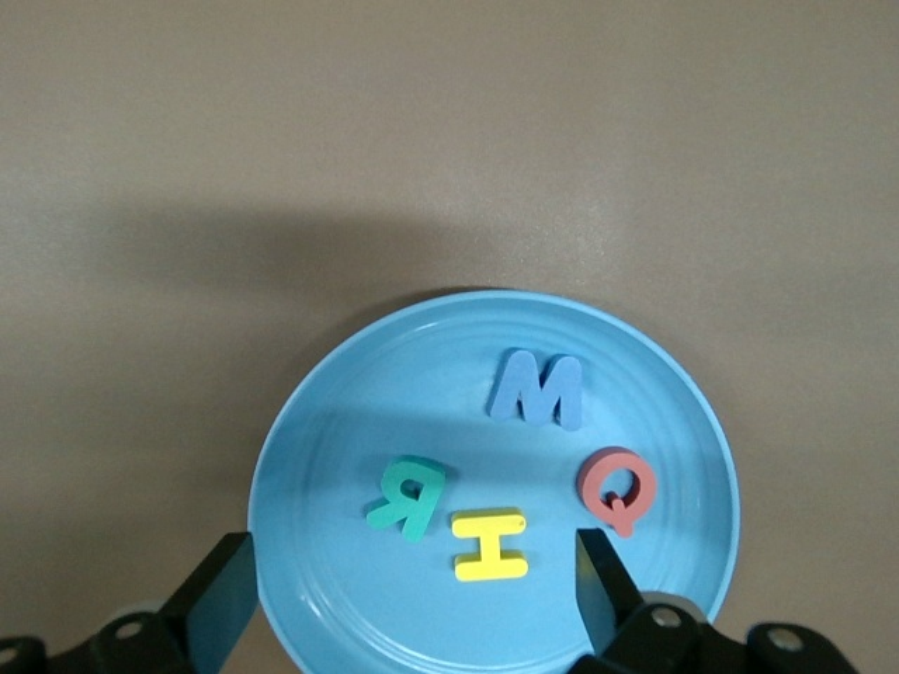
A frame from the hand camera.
How far does the TCP still need to travel forward to reach the level of the blue plate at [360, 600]?
The forward distance from the fingertips along the gripper's pointing direction to the blue plate is 6.8 centimetres.
Which direction, up or down in its own view, must the hand go to point right at the blue plate?
In image space, the end effector points at the blue plate after moving down.
Give the lateral move that would center the gripper on the blue plate.
The side offset from the fingertips to the blue plate works out to 2.9 centimetres left.
